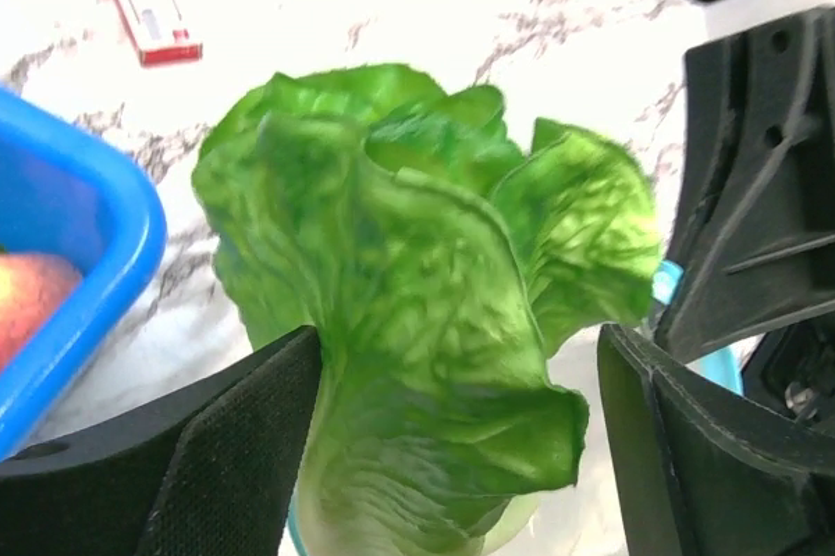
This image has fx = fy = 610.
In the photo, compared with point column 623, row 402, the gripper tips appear higher.
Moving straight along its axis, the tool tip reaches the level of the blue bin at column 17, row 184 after 10.3cm.
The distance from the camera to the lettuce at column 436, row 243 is 12.6cm.
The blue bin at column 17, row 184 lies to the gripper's left.
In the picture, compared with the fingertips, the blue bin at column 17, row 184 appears higher.
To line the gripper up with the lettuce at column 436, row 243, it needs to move 0.4cm left.
